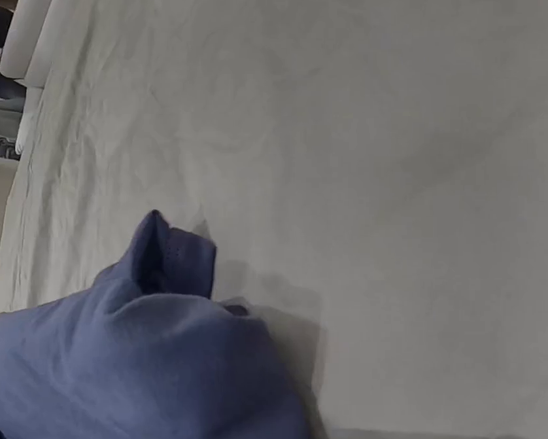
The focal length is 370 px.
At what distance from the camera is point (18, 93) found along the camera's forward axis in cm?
242.4

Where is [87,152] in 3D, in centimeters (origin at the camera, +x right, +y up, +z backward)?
(-13.9, 5.9, -26.6)

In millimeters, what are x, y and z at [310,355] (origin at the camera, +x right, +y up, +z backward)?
(10, -34, -91)

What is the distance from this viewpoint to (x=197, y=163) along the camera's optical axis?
0.15 m

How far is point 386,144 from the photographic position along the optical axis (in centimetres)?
8.6

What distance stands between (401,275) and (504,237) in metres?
0.02

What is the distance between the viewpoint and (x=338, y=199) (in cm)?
9.3

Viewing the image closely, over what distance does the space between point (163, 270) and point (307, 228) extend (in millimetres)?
60

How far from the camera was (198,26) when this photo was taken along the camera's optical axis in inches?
6.46

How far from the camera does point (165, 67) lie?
18.2 cm

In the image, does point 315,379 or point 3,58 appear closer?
point 315,379

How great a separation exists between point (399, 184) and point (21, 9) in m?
2.84

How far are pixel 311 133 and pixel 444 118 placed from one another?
0.04m

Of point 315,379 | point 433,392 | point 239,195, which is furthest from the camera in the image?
point 239,195

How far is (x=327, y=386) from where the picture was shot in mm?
86

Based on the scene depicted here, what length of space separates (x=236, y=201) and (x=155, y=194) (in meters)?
0.06

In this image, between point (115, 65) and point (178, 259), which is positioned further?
point (115, 65)

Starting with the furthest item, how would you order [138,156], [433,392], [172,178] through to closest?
[138,156] > [172,178] > [433,392]

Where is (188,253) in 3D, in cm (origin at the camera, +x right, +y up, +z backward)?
(-3.1, -1.2, -13.2)

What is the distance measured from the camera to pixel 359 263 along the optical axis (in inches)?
3.36

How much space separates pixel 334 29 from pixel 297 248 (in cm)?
6.5

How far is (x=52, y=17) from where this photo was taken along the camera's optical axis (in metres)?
2.00

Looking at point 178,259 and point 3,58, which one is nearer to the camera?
point 178,259
